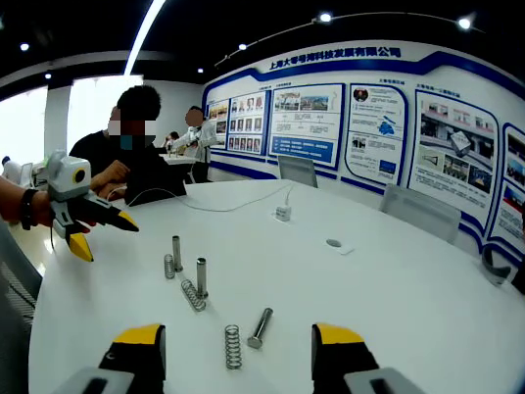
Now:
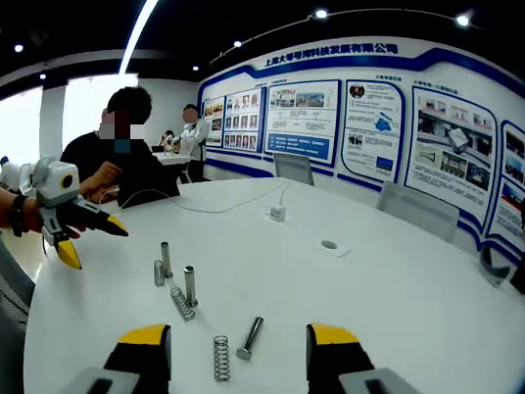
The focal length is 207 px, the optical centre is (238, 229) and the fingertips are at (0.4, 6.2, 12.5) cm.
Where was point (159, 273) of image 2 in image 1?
[169, 267]
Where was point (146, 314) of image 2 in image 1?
[154, 306]
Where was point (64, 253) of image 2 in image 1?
[75, 245]
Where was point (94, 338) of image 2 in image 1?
[100, 331]
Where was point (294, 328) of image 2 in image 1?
[301, 321]
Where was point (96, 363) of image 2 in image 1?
[92, 362]
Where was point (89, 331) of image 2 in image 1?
[96, 324]
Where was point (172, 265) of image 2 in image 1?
[182, 259]
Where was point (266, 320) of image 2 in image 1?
[275, 312]
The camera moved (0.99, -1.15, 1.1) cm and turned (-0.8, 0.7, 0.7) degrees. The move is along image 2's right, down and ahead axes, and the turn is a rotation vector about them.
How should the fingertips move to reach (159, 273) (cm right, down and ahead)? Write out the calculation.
In image 1: (169, 267)
Lens distortion: small
With the camera's turn undone = (169, 267) rotated by (0.8, -0.7, -0.7) degrees = (167, 265)
Shift in x = 167 − 159 = 8 px, too small to triangulate
Depth ≈ 30.3 cm
Right of the camera ≈ -12.5 cm
Down from the camera ≈ 7.0 cm
From the fingertips = (right, down, depth) − fingertips = (-12.5, 7.0, 30.3) − (0.4, 6.2, 12.5) = (-12.9, 0.8, 17.8) cm
Would the fingertips close on that exact spot? no
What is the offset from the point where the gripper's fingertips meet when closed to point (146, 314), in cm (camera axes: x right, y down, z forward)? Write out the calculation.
In image 1: (154, 306)
Lens distortion: too large to triangulate
Depth ≈ 23.1 cm
Right of the camera ≈ -11.8 cm
Down from the camera ≈ 10.9 cm
From the fingertips = (right, down, depth) − fingertips = (-11.8, 10.9, 23.1) − (0.4, 6.2, 12.5) = (-12.2, 4.7, 10.6) cm
Would the fingertips close on that exact spot? no
